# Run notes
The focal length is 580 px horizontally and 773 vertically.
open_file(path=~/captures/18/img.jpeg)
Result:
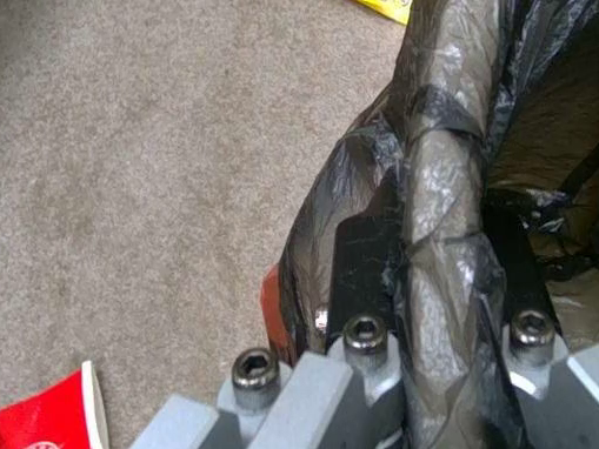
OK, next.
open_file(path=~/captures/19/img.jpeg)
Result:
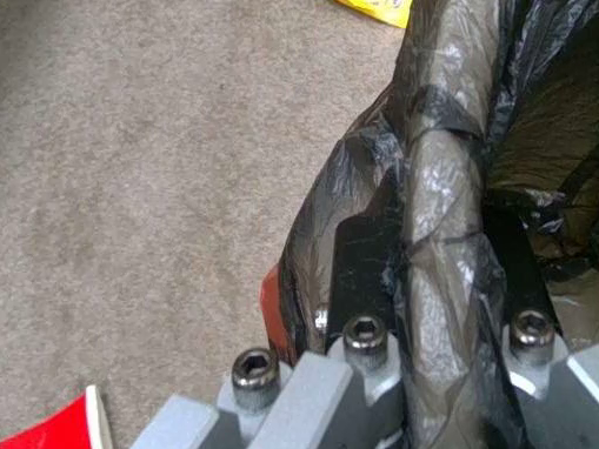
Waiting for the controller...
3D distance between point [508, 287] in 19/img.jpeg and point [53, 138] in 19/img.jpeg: 57.9 cm
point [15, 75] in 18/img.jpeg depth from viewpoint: 62.4 cm
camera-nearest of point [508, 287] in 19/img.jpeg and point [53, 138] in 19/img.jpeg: point [508, 287] in 19/img.jpeg
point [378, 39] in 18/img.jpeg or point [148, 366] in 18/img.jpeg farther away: point [378, 39] in 18/img.jpeg
